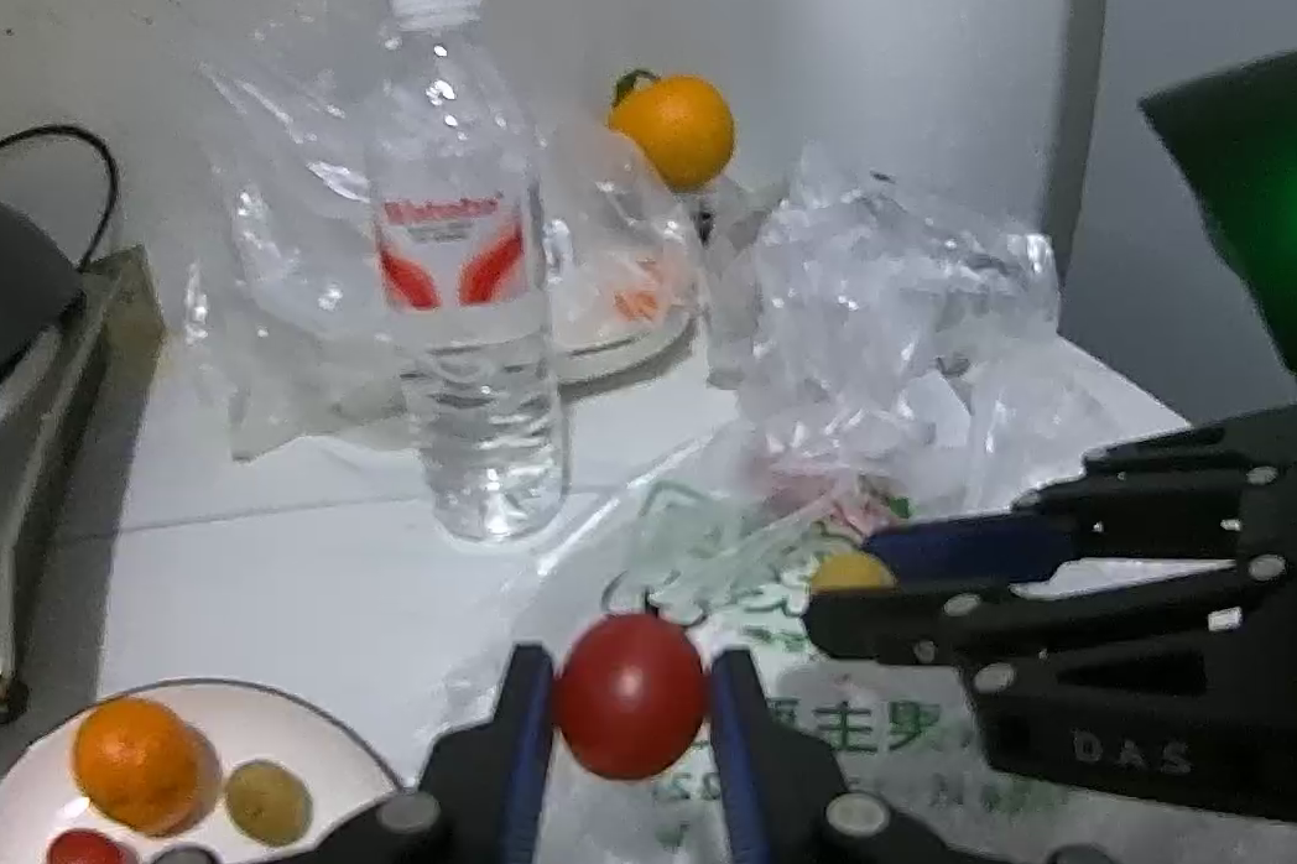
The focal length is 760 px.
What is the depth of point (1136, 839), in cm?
19.1
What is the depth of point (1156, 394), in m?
0.545
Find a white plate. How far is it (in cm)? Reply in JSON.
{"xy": [11, 797], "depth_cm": 17.8}
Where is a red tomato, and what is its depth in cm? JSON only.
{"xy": [631, 697], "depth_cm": 11.1}
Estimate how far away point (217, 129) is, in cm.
30.8
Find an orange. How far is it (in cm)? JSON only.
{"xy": [675, 126], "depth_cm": 50.6}
